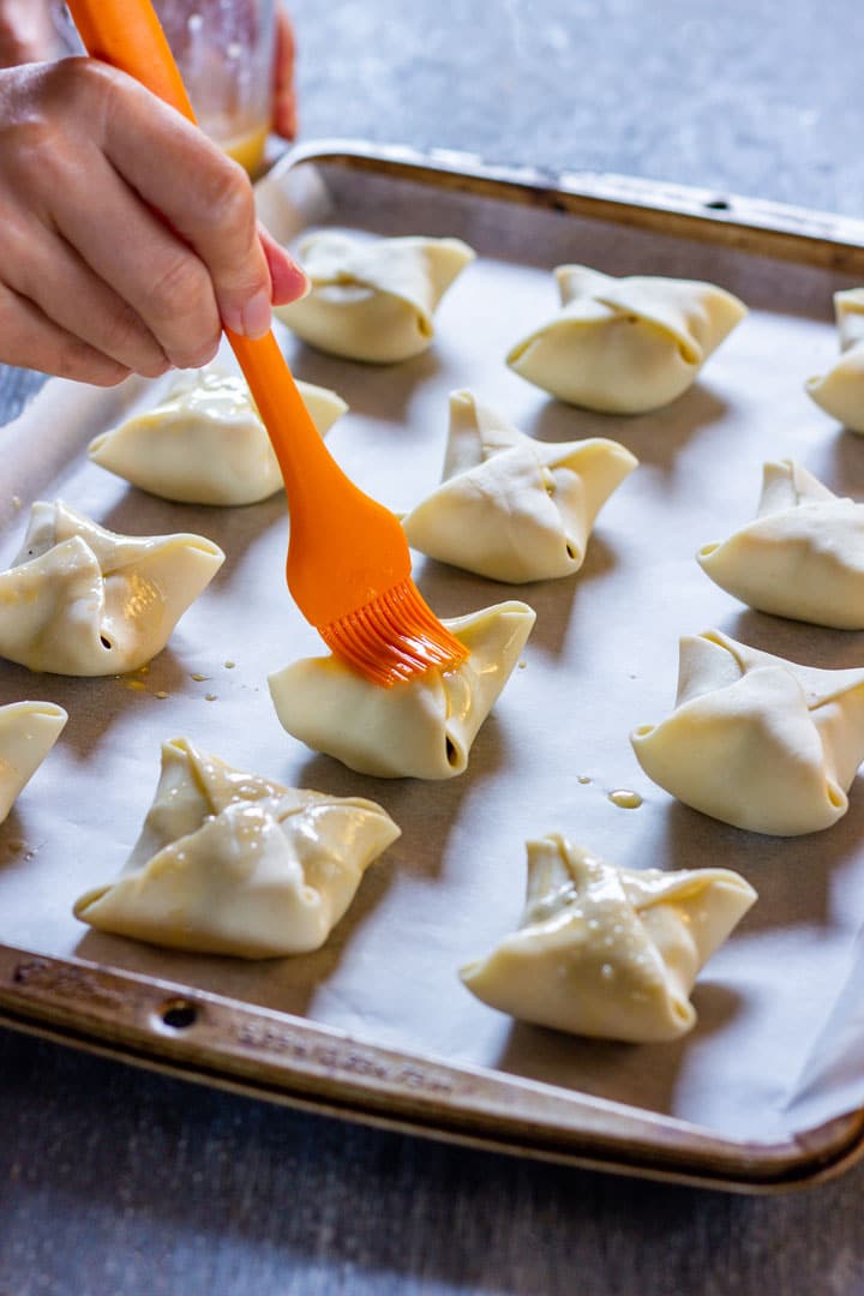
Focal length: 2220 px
Relative to the camera, the orange brush head sits at a depth of 61.1 cm.
The span of the folded pastry bundle at 239,863 along its longest direction is 7.9 cm.
The folded pastry bundle at 239,863 is at a depth of 54.4 cm.
